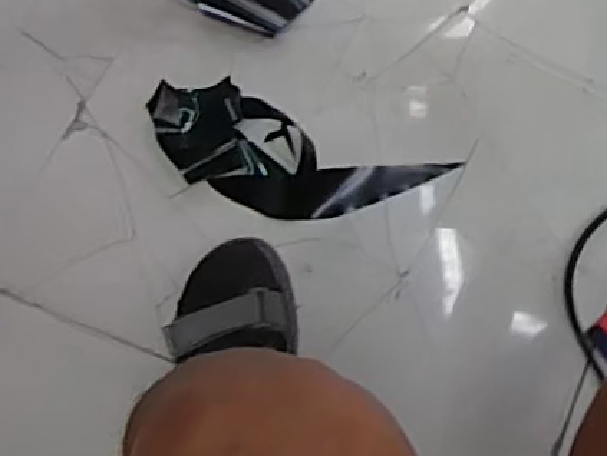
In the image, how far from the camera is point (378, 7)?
739 mm

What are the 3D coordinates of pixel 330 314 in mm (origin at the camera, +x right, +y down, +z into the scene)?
(26, 77, 728)

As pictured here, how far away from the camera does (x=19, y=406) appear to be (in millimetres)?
806

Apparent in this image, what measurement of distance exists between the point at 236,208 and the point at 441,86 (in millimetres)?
218

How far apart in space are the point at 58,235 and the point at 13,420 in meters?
0.183

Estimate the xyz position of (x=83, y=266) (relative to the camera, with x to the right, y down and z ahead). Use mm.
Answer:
(-204, 34, 779)

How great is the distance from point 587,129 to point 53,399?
0.574 m

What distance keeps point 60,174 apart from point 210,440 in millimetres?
567

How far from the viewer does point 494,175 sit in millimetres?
721

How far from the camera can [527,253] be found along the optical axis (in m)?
0.719

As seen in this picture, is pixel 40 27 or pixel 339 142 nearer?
pixel 339 142

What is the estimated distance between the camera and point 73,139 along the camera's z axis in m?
0.765

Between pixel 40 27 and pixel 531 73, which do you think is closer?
pixel 531 73

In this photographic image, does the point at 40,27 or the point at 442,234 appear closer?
the point at 442,234

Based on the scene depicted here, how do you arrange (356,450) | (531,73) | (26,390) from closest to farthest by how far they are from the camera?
(356,450), (531,73), (26,390)

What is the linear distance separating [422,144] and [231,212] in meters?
0.185

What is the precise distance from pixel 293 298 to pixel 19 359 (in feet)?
0.881

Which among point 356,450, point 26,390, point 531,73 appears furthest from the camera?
point 26,390

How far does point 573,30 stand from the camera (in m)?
0.718

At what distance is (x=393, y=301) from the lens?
72.3cm

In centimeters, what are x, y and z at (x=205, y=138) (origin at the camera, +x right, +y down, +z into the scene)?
(-8.8, -8.2, 73.6)

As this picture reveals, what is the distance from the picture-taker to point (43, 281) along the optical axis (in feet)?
2.531

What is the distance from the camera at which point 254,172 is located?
736 mm
